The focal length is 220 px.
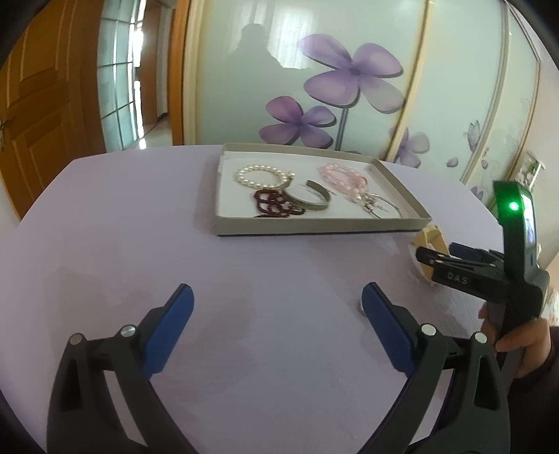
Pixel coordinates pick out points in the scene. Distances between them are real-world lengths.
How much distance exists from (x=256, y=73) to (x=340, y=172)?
0.469 meters

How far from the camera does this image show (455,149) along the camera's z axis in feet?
2.870

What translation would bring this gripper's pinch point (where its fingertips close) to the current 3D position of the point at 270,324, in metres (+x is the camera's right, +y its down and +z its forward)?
(-0.007, 0.041, 0.026)

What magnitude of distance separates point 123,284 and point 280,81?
694 millimetres

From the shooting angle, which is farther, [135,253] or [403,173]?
[403,173]

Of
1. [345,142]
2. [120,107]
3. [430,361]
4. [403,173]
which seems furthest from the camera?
[120,107]

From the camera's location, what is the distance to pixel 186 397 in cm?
10.2

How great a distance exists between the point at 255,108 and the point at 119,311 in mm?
689

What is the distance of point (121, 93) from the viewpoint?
142.4cm

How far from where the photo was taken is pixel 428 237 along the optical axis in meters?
0.238

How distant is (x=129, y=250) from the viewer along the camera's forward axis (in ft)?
0.597

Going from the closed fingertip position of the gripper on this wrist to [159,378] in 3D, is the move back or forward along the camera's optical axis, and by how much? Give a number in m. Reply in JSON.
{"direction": "back", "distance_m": 0.023}

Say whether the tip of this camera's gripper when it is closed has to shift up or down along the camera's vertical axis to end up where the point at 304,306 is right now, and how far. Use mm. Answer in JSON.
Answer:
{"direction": "down", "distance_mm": 32}

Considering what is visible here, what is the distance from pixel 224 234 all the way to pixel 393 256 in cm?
19.8

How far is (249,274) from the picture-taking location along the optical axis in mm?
189

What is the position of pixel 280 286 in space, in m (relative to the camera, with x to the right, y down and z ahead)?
(0.002, 0.052, 0.185)

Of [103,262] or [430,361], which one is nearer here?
[430,361]

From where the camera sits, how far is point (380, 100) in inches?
25.68

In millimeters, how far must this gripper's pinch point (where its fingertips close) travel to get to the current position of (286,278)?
62

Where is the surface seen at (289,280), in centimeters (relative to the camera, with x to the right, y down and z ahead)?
(1.0, 4.7, 19.0)

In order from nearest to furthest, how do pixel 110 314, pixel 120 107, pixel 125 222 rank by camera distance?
pixel 110 314
pixel 125 222
pixel 120 107

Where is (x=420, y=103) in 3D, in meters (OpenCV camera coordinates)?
(0.631, -0.553, 0.676)

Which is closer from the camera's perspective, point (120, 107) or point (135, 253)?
point (135, 253)

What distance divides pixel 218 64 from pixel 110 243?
0.614 meters

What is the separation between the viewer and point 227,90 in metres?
0.574

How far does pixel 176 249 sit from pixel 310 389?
0.564 ft

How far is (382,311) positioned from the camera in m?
0.086
